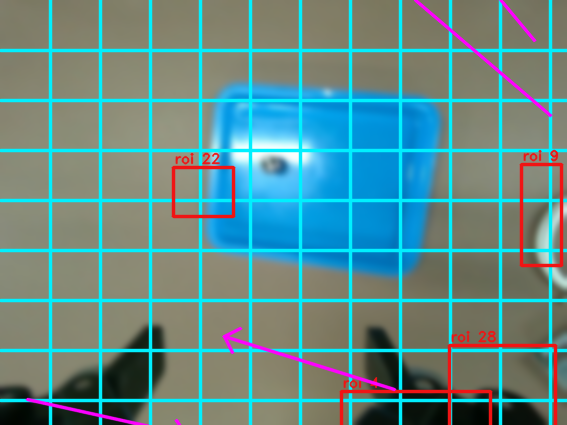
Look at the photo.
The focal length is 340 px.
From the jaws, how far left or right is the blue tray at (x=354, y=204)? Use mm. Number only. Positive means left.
-118
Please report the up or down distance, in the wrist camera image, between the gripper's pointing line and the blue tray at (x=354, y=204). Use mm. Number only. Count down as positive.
-48
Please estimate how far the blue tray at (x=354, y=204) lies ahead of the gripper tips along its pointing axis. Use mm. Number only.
384
